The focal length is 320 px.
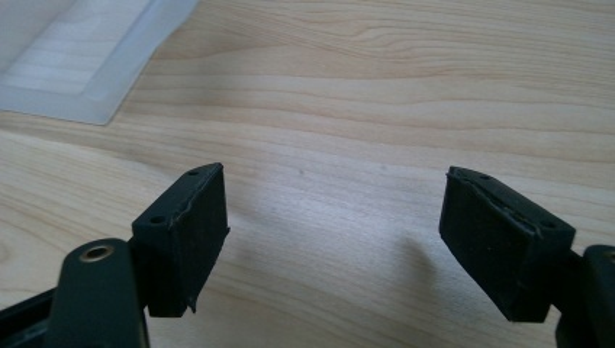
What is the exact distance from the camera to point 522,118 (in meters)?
0.142

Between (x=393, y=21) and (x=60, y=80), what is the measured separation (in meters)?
0.177

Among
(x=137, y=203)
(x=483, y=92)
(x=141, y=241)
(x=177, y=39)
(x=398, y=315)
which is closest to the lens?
(x=141, y=241)

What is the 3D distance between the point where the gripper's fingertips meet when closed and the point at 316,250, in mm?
22

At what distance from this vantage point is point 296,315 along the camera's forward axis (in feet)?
0.336

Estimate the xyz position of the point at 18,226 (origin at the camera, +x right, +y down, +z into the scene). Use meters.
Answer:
(-0.109, 0.020, 0.118)

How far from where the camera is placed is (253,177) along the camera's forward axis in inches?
5.04

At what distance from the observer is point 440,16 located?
7.03 inches

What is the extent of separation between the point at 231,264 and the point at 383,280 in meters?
0.053

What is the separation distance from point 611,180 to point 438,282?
0.087 m

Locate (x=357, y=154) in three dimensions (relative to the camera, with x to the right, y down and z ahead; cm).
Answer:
(2.1, -0.8, 13.3)

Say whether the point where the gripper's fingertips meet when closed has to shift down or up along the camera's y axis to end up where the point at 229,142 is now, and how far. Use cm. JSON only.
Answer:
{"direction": "up", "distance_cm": 2.0}

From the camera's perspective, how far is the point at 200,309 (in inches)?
4.08

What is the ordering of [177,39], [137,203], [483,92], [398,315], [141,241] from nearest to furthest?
[141,241] → [398,315] → [137,203] → [483,92] → [177,39]

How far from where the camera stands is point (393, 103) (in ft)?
0.481

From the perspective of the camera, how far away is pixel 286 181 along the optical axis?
5.00 inches

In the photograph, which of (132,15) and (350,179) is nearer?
(350,179)

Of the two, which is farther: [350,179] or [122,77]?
[122,77]

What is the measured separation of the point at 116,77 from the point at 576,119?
218mm

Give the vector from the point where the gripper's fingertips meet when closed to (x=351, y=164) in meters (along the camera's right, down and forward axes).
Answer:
(0.010, -0.010, 0.018)

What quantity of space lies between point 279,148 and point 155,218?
0.074 meters

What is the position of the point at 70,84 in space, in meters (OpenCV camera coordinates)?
(-0.116, -0.044, 0.154)

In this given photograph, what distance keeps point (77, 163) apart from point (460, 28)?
0.660 ft

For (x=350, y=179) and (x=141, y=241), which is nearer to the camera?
(x=141, y=241)

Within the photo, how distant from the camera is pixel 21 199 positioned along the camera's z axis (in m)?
0.124

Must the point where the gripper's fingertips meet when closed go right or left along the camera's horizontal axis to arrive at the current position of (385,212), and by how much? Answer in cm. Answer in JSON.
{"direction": "right", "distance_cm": 2.1}

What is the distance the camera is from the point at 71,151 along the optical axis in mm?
135
